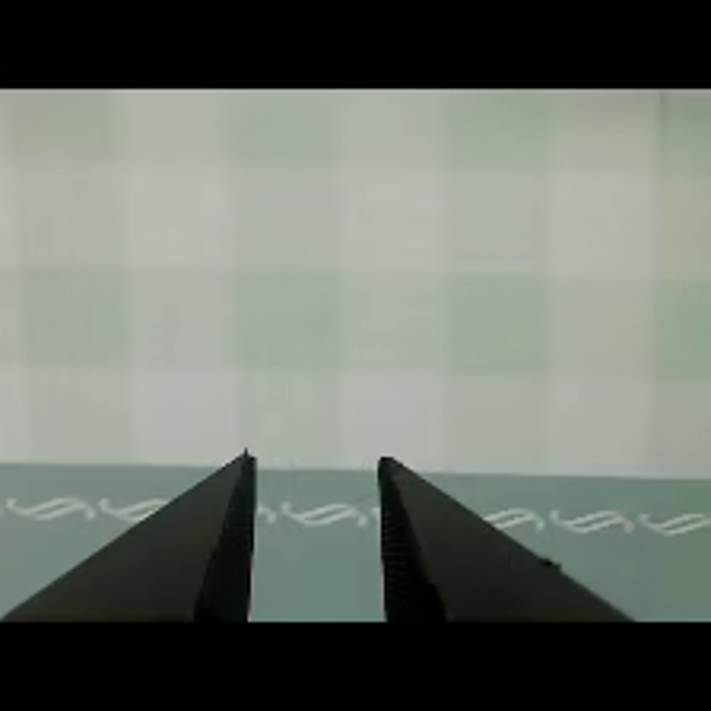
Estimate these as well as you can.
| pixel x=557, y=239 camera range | 0.286 metres |
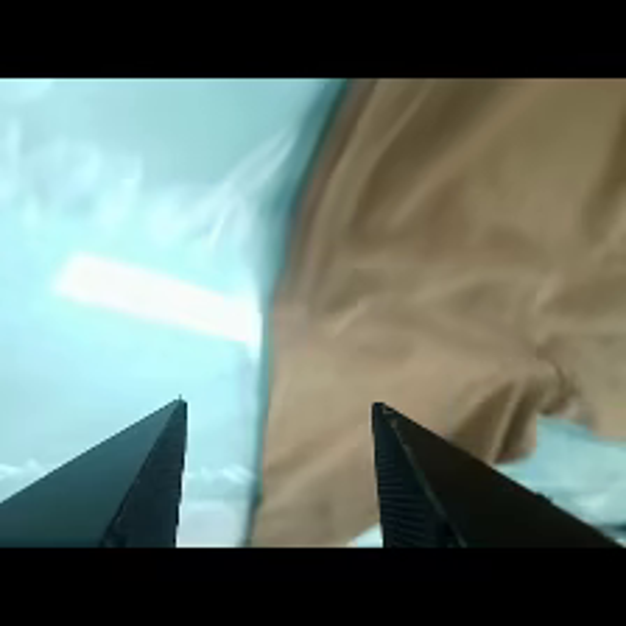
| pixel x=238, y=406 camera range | 0.268 metres |
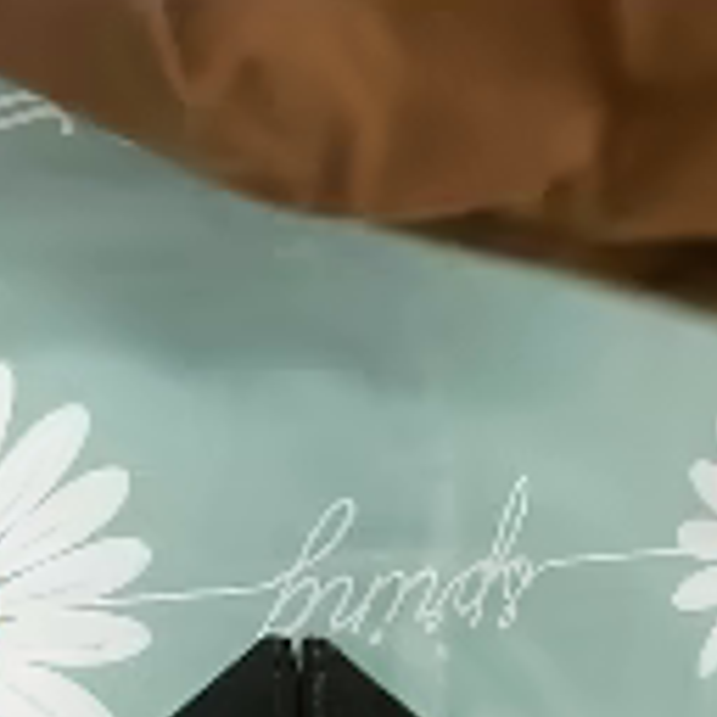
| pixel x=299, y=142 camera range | 0.340 metres |
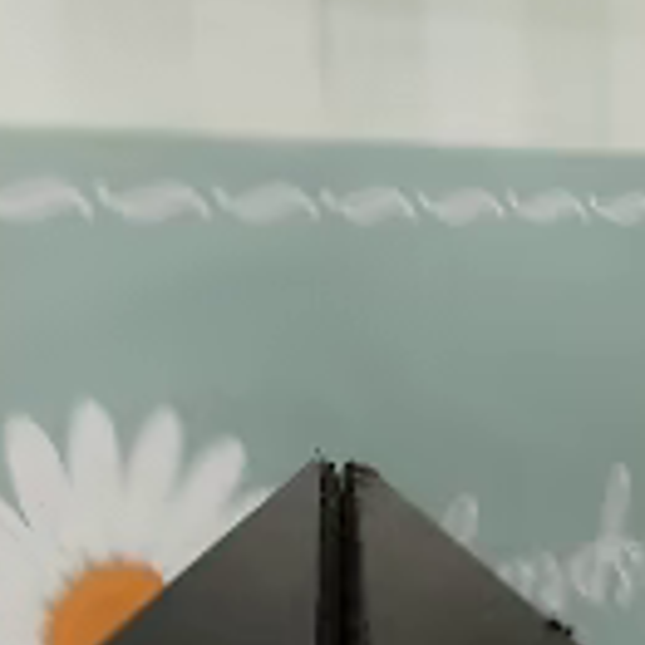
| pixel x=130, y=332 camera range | 0.332 metres |
